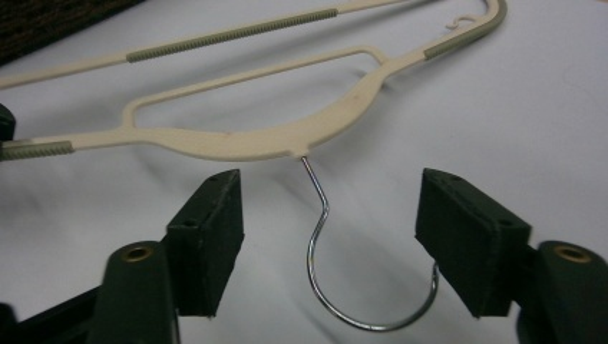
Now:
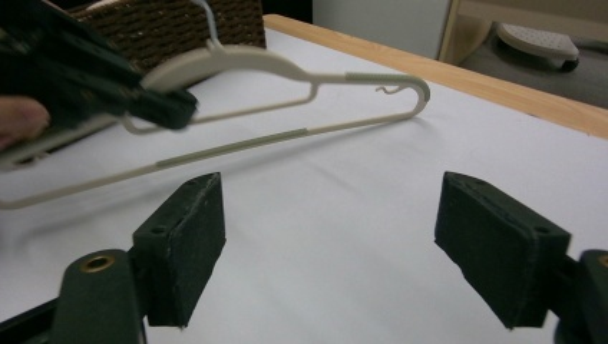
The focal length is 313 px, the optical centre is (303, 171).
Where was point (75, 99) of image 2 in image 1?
out of view
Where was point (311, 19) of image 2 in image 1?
out of view
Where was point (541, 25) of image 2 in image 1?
out of view
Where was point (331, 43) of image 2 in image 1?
out of view
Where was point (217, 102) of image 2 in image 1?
[178, 17]
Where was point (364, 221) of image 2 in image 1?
[391, 182]
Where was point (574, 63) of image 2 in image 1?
out of view
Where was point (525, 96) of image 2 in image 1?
out of view
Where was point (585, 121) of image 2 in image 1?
out of view
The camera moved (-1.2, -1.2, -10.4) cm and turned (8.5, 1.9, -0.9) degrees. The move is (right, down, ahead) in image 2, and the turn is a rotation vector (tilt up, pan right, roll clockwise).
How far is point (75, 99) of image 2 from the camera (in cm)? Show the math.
Match in image 1: out of view, so can't triangulate
Estimated depth ≈ 17.8 cm
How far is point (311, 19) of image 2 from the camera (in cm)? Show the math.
Match in image 1: out of view, so can't triangulate
Estimated depth ≈ 171.5 cm
